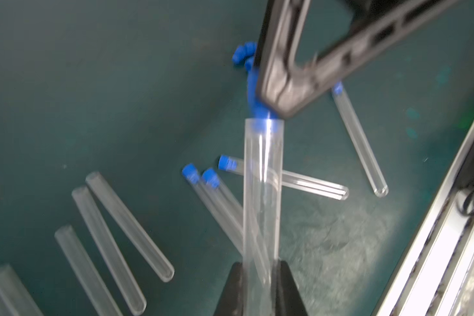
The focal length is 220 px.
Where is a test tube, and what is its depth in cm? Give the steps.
Location: (103, 191)
Edge pixels: (89, 174), (171, 278)
Size in the image = sqrt((171 - 89)^2 + (278 - 174)^2) = 132 px
Physical size: about 15.5 cm
Depth = focal length * physical size / size in the image = 220 * 15.5 / 132 = 25.8 cm
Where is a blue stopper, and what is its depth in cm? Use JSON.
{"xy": [189, 171], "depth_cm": 26.5}
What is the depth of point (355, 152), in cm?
28.0
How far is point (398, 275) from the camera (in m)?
0.239
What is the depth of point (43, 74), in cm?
30.6
